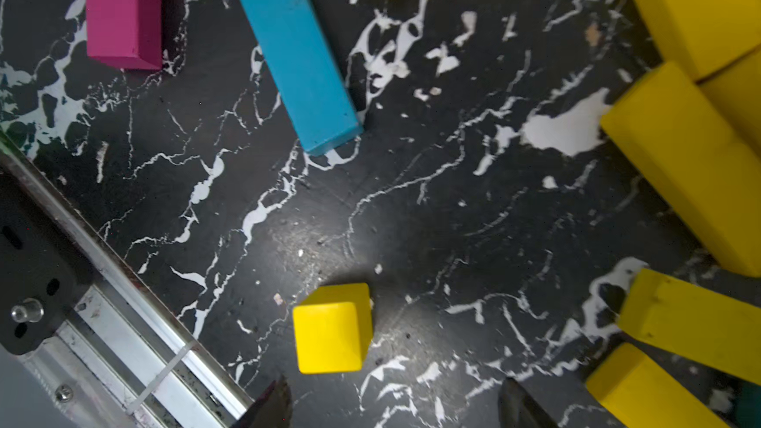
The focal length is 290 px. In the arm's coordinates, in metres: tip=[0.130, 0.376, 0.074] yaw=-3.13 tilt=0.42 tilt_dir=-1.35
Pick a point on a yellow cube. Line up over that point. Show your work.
Yellow cube: at (333, 318)
Going straight down, the gripper lands at: (407, 321)
Offset right in the picture ≈ -0.032 m
Offset up in the picture ≈ 0.010 m
Picture right, in the arm's axes = (cos(yaw), sin(yaw)) = (cos(-3.13), sin(-3.13)) = (-1.000, -0.012)
Picture up, in the arm's axes = (-sin(yaw), cos(yaw)) = (0.012, -1.000)
Move = offset right × picture right + offset up × picture up = -0.032 × (-1.000, -0.012) + 0.010 × (0.012, -1.000) = (0.032, -0.010) m
Target = tip + move = (0.130, 0.376) + (0.032, -0.010) = (0.162, 0.366) m
Length of the move = √(0.032² + (-0.010)²) = 0.034 m
Lined up before the move (within 0.02 m)? 0.034 ≥ 0.02, so no
